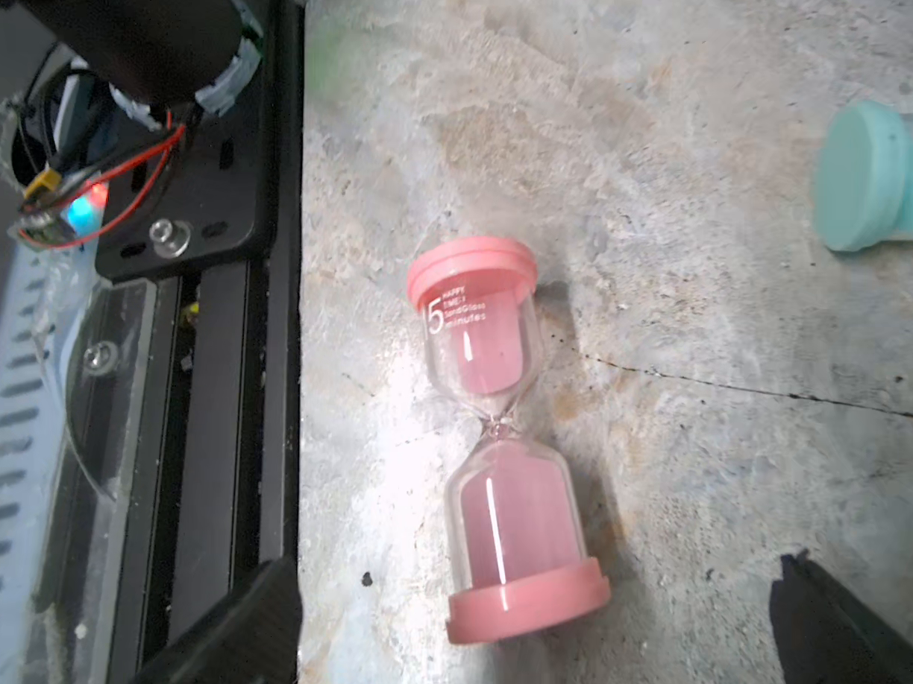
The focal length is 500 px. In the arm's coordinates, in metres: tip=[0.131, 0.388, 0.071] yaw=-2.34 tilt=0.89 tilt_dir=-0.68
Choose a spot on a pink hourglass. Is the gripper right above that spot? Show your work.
Pink hourglass: at (503, 441)
Spot straight below the gripper: (541, 581)
Error right in the picture: about -0.012 m
Error up in the picture: about 0.033 m
Picture right, in the arm's axes = (cos(yaw), sin(yaw)) = (cos(-2.34), sin(-2.34)) = (-0.696, -0.718)
Picture up, in the arm's axes = (-sin(yaw), cos(yaw)) = (0.718, -0.696)
Move = error right * picture right + error up * picture up = -0.012 * (-0.696, -0.718) + 0.033 * (0.718, -0.696) = (0.032, -0.014) m
Target = tip + move = (0.131, 0.388) + (0.032, -0.014) = (0.163, 0.374) m
Distance to move = sqrt(0.032^2 + (-0.014)^2) = 0.035 m
Lined up (within 0.02 m)? 0.035 >= 0.02, so no
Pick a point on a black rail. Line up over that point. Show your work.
Black rail: at (235, 340)
Spot straight below the gripper: (541, 581)
Error right in the picture: about -0.125 m
Error up in the picture: about 0.076 m
Picture right, in the arm's axes = (cos(yaw), sin(yaw)) = (cos(-2.34), sin(-2.34)) = (-0.696, -0.718)
Picture up, in the arm's axes = (-sin(yaw), cos(yaw)) = (0.718, -0.696)
Move = error right * picture right + error up * picture up = -0.125 * (-0.696, -0.718) + 0.076 * (0.718, -0.696) = (0.142, 0.037) m
Target = tip + move = (0.131, 0.388) + (0.142, 0.037) = (0.273, 0.425) m
Distance to move = sqrt(0.142^2 + 0.037^2) = 0.147 m
Lined up to begin with (within 0.02 m)? 0.147 >= 0.02, so no
